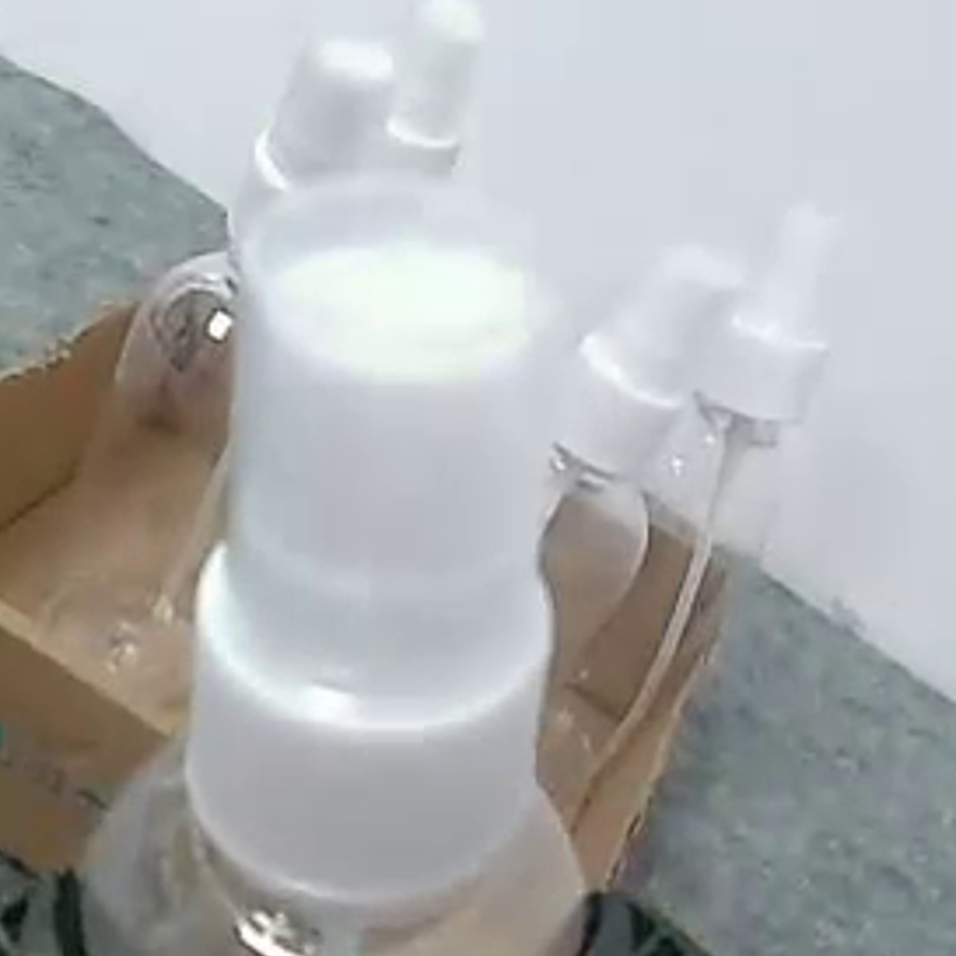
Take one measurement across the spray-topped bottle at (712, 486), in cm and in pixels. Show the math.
Real size: about 12.1 cm
Edges: (633, 729), (804, 206)
Apparent size = sqrt((804 - 633)^2 + (729 - 206)^2) = 550 px
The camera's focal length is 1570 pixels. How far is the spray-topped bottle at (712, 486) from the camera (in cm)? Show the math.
Distance = focal length * real size / apparent size = 1570 * 12.1 / 550 = 34.5 cm
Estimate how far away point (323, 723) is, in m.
0.098
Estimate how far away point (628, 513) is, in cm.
30.3
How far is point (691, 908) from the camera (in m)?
0.366
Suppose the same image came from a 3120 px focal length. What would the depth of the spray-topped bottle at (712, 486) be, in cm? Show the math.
Distance = focal length * real size / apparent size = 3120 * 12.1 / 550 = 68.6 cm
